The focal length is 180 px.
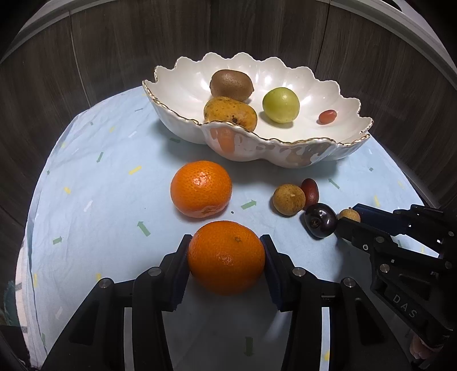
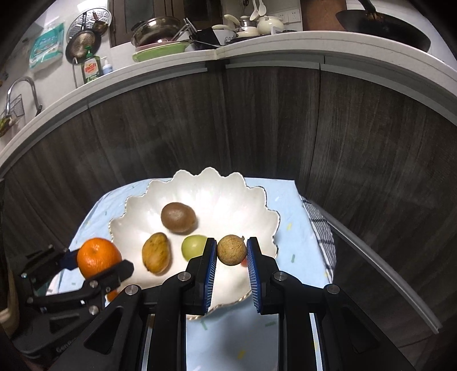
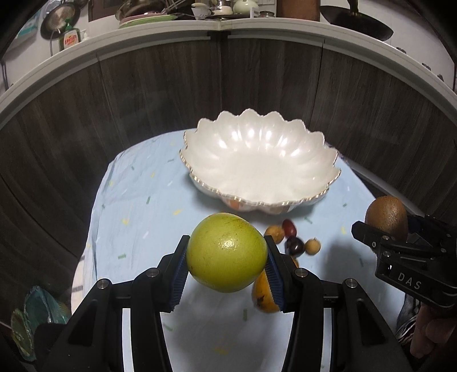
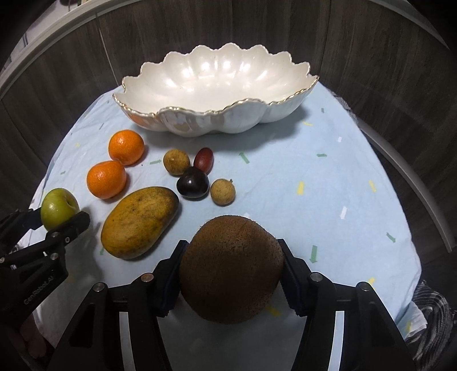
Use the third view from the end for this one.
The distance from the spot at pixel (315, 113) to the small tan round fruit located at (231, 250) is 32 cm.
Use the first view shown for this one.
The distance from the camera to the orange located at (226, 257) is 8 cm.
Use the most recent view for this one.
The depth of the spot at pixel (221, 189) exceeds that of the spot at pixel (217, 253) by 7 cm.
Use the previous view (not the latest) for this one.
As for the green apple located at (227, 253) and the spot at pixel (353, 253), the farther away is the spot at pixel (353, 253).
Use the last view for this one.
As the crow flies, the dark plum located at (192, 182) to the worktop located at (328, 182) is 13 cm.
